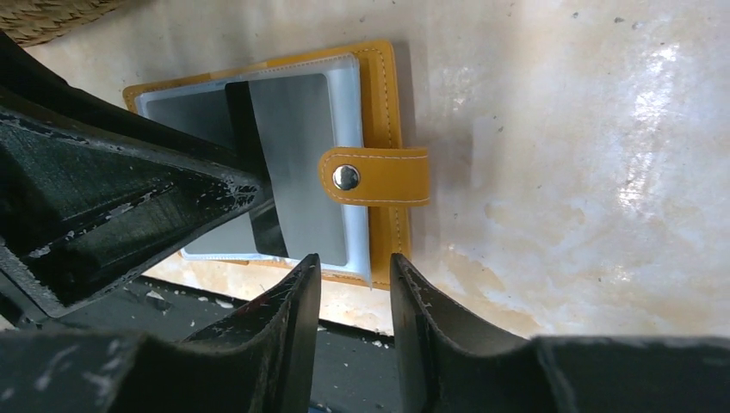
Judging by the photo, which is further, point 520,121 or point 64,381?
point 520,121

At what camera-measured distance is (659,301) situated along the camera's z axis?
13.8 centimetres

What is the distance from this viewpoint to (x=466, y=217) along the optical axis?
15.8 cm

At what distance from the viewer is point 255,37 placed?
0.559ft

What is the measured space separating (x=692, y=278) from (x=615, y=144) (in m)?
0.056

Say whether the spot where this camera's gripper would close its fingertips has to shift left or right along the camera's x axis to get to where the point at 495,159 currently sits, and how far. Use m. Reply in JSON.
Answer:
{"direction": "right", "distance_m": 0.055}

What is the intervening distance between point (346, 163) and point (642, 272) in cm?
11.8

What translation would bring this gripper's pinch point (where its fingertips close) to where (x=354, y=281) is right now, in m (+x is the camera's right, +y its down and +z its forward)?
(-0.002, 0.017, 0.041)

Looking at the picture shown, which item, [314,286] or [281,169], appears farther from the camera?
[281,169]

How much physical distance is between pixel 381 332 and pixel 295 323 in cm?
12.0

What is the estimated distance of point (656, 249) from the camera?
0.133 metres

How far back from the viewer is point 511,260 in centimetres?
15.5

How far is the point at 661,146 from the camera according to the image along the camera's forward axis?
12.3cm

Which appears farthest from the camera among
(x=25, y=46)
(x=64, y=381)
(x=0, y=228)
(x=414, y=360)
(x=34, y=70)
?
(x=25, y=46)

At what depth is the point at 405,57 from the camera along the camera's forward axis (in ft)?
0.483

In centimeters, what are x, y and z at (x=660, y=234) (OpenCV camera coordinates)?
(10.5, 0.9, 13.1)

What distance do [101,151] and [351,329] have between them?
0.463 ft

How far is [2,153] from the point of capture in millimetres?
112

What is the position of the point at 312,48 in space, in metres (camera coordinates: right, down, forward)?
(-0.023, -0.070, 0.161)

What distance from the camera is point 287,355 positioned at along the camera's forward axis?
0.073 m

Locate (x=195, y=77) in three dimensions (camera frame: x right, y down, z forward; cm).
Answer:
(-8.7, -6.7, 19.0)

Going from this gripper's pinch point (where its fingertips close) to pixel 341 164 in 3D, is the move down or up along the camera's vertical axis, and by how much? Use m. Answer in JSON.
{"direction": "up", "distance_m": 0.037}

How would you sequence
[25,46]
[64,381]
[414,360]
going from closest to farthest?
[64,381] < [414,360] < [25,46]

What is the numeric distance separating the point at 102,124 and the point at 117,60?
0.087 meters

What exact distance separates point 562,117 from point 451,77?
43 millimetres

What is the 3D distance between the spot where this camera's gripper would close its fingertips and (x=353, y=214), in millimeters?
21

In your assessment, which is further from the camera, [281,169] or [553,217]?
[281,169]
